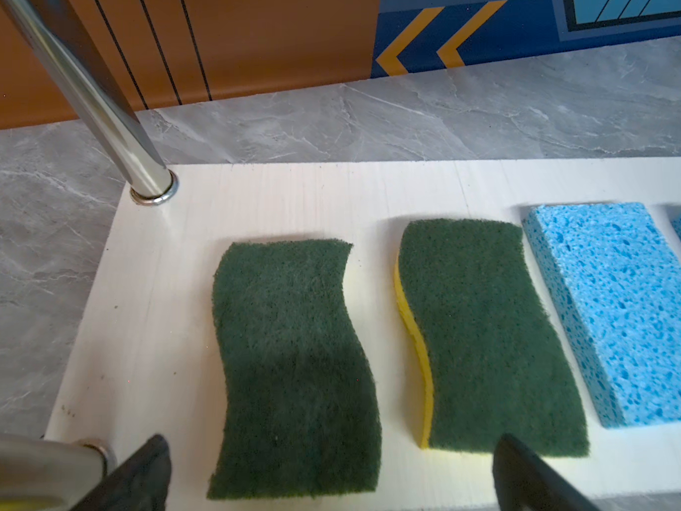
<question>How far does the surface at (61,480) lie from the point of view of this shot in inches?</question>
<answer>4.8 inches</answer>
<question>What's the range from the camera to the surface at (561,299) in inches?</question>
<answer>7.6 inches</answer>
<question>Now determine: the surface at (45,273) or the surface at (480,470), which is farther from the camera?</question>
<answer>the surface at (45,273)</answer>
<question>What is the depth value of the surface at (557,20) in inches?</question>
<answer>18.0 inches</answer>
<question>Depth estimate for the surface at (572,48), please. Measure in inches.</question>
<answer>19.5 inches</answer>
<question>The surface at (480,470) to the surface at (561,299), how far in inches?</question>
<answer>3.9 inches</answer>
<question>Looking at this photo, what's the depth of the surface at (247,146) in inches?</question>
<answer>13.5 inches</answer>
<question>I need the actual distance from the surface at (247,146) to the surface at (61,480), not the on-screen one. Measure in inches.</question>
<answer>11.3 inches</answer>
